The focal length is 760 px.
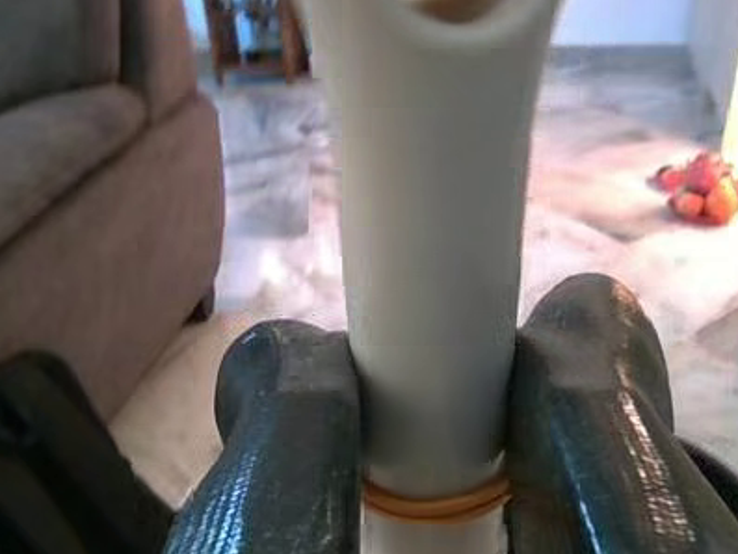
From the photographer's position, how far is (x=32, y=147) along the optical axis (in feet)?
3.116

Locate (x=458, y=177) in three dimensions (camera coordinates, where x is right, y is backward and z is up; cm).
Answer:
(0.9, -7.3, 0.9)

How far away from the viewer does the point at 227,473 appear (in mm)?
66

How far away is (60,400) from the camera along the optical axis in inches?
34.86

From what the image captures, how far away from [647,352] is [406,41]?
0.054 meters

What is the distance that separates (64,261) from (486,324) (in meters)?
0.966

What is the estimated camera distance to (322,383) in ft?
0.266

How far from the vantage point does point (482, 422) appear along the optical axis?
0.090 m

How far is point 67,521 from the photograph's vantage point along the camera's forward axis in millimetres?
841

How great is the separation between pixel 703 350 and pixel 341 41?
1.446 m

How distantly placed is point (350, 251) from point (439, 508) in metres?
0.036

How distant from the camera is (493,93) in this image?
6.8 centimetres

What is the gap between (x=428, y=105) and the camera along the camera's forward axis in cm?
6.8

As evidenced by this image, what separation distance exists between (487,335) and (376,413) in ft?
0.055

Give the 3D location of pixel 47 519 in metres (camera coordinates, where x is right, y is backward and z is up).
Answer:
(-0.353, -0.825, -0.267)

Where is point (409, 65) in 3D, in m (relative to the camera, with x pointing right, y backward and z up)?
(0.004, -0.065, 0.018)

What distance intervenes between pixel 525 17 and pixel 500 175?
0.015m

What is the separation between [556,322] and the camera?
9.6 cm
